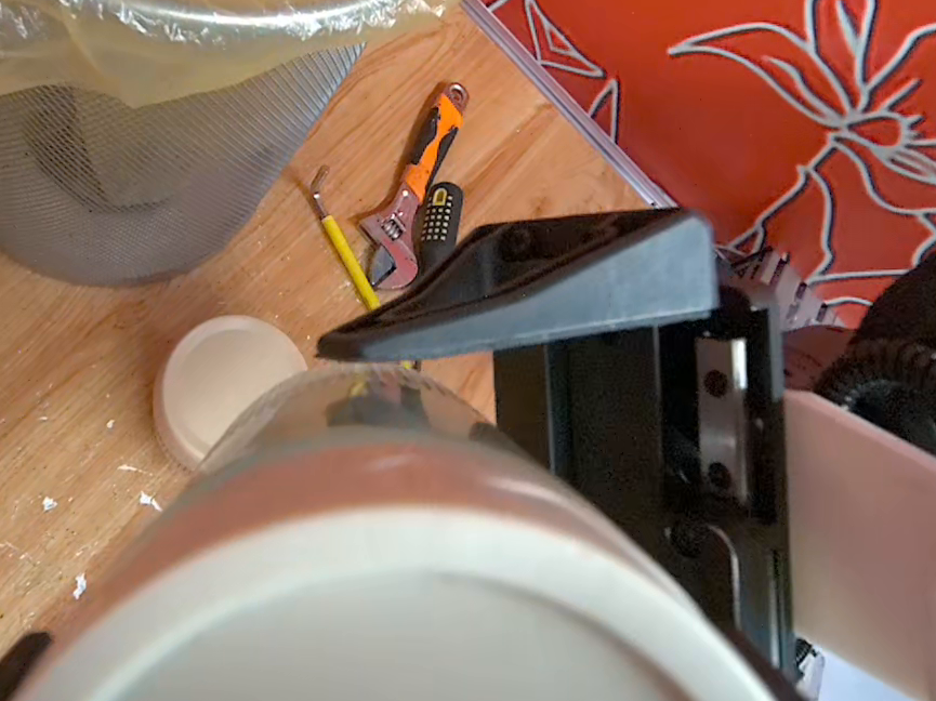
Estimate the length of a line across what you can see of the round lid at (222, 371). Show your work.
True span ≈ 8.0 cm
Endpoints: (157, 431), (274, 326)
Span in pixels = √((274 − 157)² + (431 − 326)²) = 157 px
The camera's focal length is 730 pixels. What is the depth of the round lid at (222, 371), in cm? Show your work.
Depth = focal length × true span ÷ span in pixels = 730 × 8.0 ÷ 157 = 37.2 cm
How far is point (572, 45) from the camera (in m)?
0.749
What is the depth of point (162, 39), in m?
0.221
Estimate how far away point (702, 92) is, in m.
0.693
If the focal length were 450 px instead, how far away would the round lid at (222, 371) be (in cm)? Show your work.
Depth = focal length × true span ÷ span in pixels = 450 × 8.0 ÷ 157 = 22.9 cm
